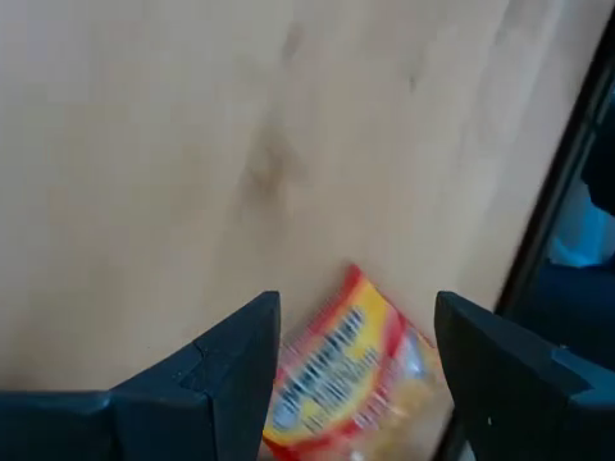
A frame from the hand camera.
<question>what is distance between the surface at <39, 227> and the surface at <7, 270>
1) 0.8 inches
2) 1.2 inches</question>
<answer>2) 1.2 inches</answer>
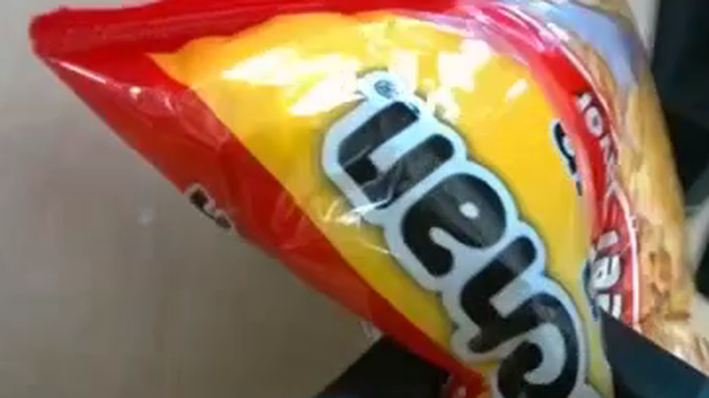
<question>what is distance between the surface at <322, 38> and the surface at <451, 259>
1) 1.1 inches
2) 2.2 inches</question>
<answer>1) 1.1 inches</answer>
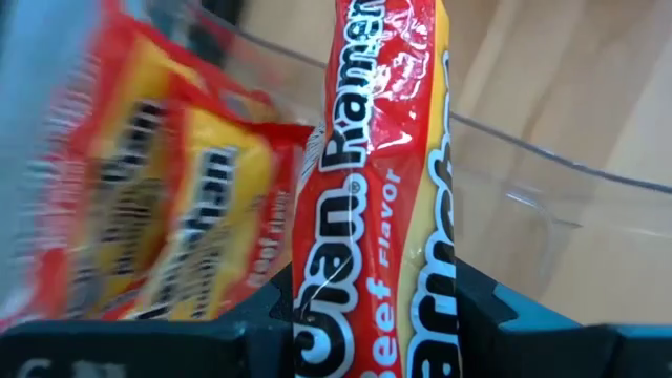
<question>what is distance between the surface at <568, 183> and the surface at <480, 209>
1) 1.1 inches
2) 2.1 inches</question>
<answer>2) 2.1 inches</answer>
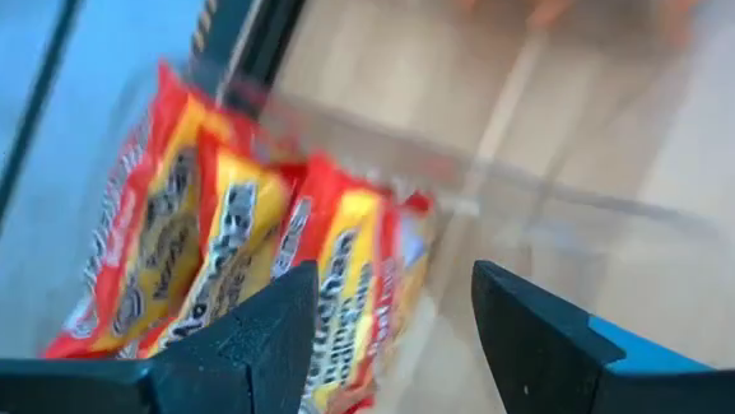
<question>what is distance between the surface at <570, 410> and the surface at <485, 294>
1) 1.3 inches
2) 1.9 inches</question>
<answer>1) 1.3 inches</answer>
